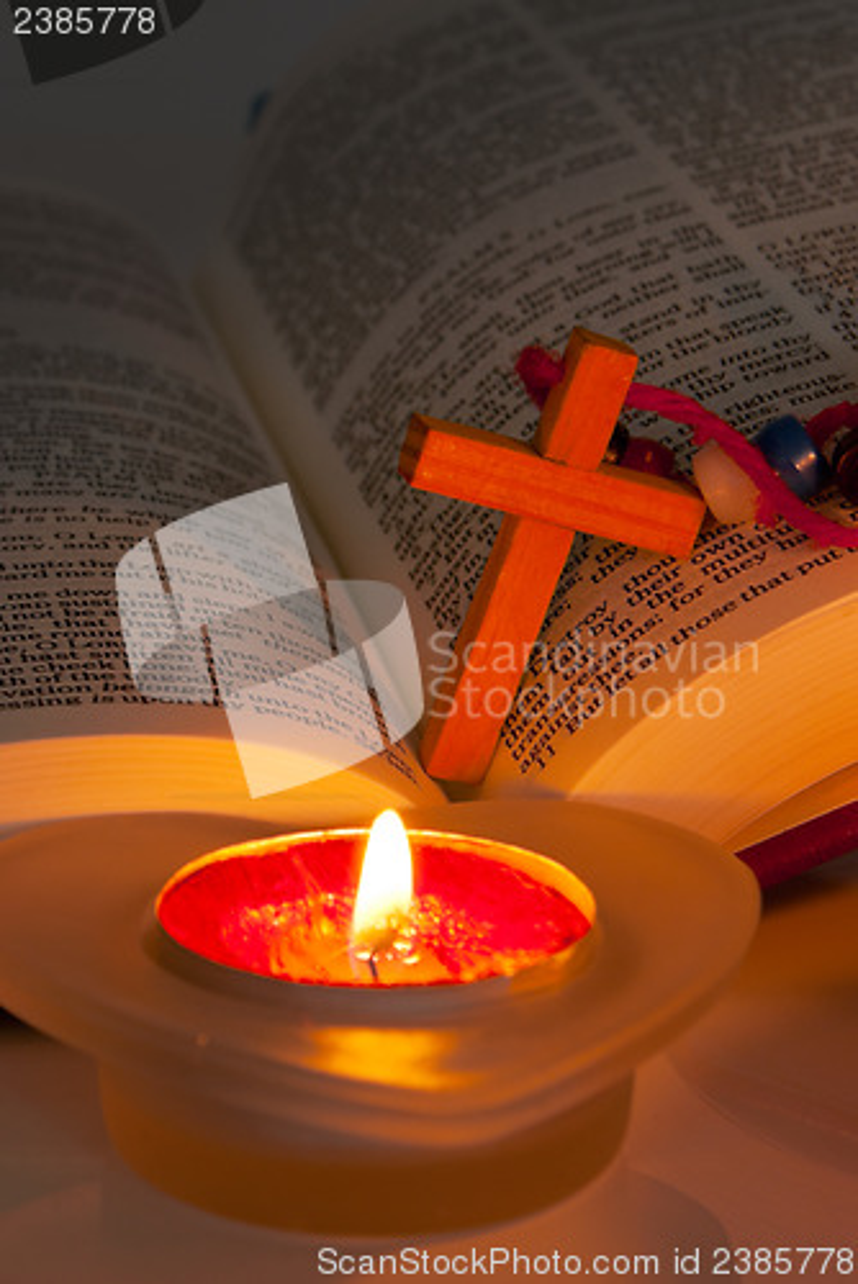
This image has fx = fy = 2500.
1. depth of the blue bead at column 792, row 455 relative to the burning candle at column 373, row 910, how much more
2.0 inches
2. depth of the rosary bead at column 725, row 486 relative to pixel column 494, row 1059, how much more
2.7 inches
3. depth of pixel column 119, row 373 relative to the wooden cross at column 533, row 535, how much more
2.7 inches
